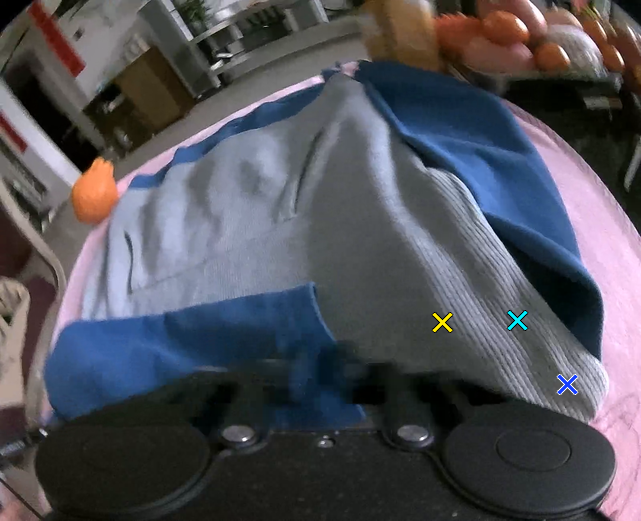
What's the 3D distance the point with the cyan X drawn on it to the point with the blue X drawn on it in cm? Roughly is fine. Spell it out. Four centimetres
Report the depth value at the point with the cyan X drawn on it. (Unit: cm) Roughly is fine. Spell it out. Twelve centimetres
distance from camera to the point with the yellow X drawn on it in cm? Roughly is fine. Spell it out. Fourteen centimetres
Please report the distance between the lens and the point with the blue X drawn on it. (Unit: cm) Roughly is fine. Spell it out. Ten centimetres
